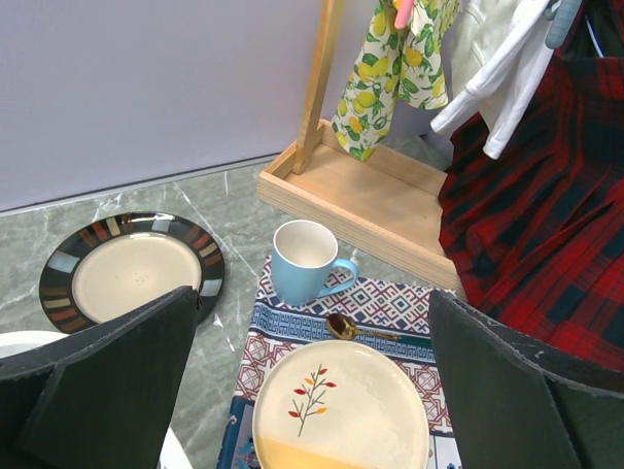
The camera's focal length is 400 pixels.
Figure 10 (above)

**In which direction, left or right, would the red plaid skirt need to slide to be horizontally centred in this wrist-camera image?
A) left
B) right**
A

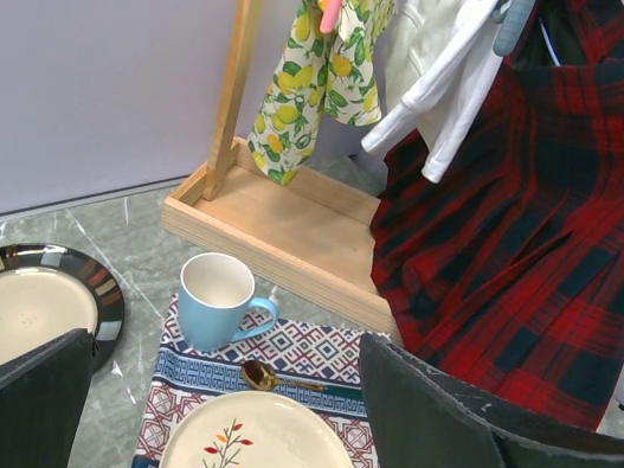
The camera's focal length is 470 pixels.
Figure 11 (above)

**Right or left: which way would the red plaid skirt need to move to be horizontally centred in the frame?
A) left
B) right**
A

